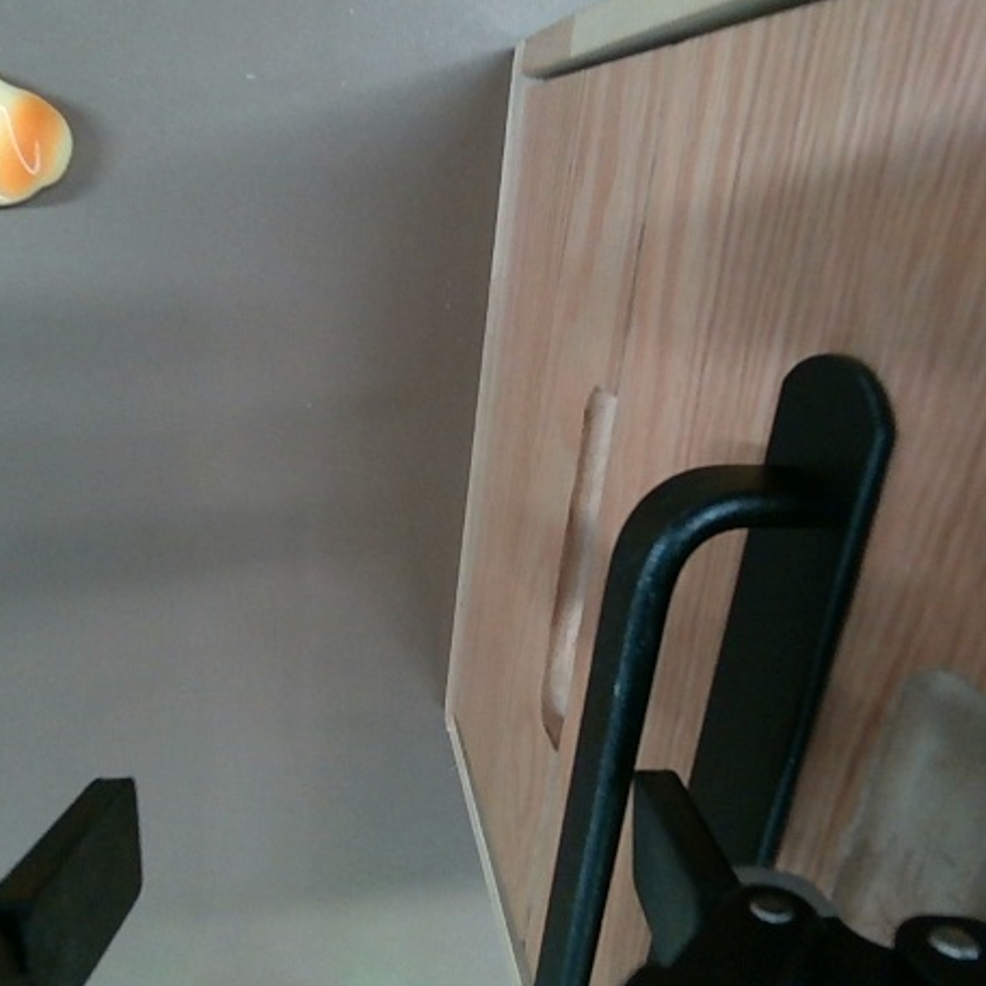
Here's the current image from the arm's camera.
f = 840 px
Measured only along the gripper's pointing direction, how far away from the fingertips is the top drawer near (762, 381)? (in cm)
1.4
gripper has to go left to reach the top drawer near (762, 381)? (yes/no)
no
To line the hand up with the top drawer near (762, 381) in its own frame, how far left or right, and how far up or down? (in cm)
right 7.5, then up 7.0
